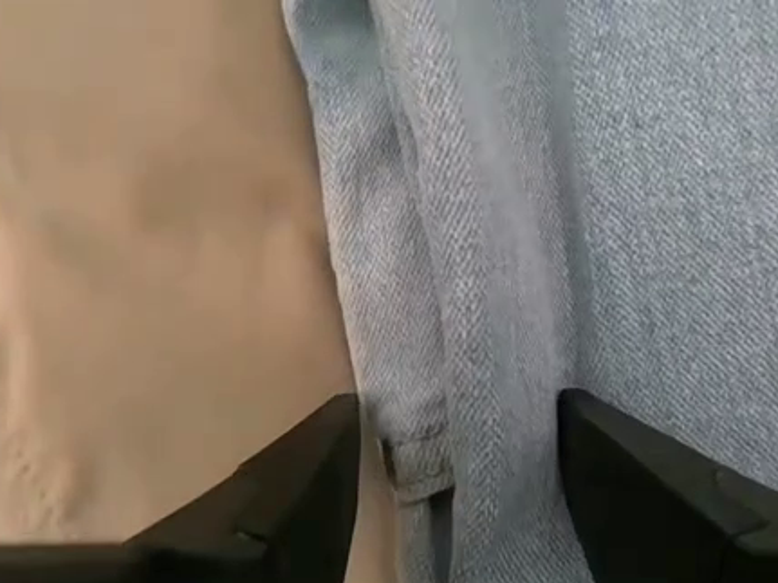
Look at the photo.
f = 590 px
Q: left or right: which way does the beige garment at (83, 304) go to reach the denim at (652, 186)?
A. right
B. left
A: A
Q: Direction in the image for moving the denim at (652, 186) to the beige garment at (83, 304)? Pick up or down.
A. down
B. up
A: A
